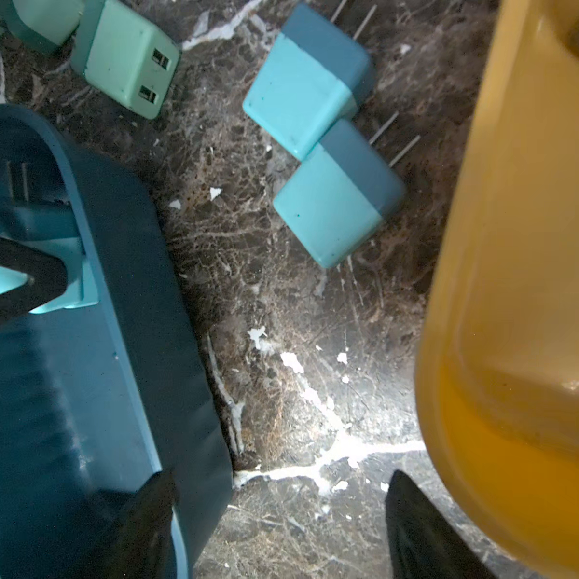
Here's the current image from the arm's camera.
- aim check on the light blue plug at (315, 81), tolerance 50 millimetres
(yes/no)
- no
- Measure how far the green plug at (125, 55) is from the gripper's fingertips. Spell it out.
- one hundred ninety-eight millimetres
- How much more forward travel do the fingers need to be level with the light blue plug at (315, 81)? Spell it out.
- ninety-four millimetres
